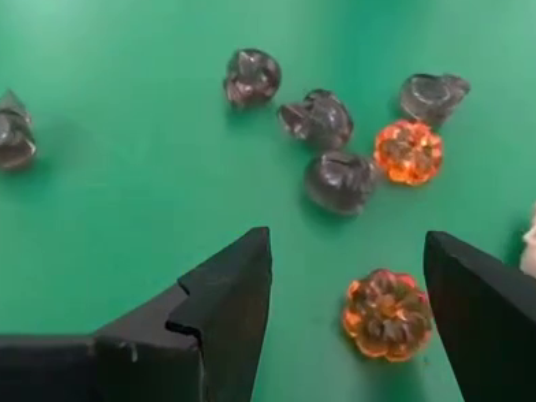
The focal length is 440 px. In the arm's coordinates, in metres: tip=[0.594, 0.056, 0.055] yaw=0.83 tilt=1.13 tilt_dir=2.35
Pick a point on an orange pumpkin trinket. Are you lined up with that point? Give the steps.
Orange pumpkin trinket: pixel (387, 315)
Spot straight below the gripper: (341, 290)
Error right in the picture ≈ 0.010 m
Error up in the picture ≈ -0.010 m
Picture right, in the arm's axes = (cos(yaw), sin(yaw)) = (cos(0.83), sin(0.83)) = (0.675, 0.738)
Picture up, in the arm's axes = (-sin(yaw), cos(yaw)) = (-0.738, 0.675)
Move = error right × picture right + error up × picture up = 0.010 × (0.675, 0.738) + (-0.010) × (-0.738, 0.675) = (0.014, 0.001) m
Goal = tip + move = (0.594, 0.056) + (0.014, 0.001) = (0.608, 0.057) m
Distance to move = √(0.014² + 0.001²) = 0.014 m
Lined up (within 0.02 m)? 0.014 < 0.02, so yes
